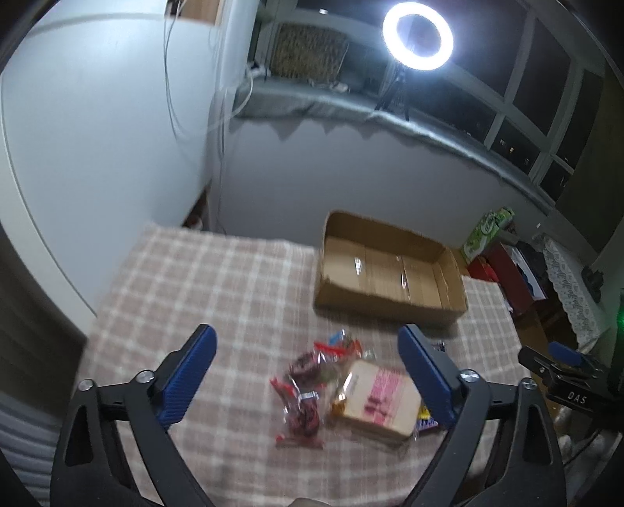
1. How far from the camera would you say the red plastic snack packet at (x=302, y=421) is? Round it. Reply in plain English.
The camera is 22 cm from the red plastic snack packet at (x=302, y=421).
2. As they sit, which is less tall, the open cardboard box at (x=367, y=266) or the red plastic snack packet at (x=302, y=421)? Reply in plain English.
It's the red plastic snack packet.
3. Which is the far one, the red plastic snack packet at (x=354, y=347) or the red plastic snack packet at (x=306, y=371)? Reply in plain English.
The more distant is the red plastic snack packet at (x=354, y=347).
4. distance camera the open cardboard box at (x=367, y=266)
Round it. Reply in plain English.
43 cm from the camera.
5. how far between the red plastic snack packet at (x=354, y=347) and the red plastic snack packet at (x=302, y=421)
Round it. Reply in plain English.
approx 12 cm
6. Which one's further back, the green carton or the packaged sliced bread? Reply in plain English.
The green carton is the farther one.
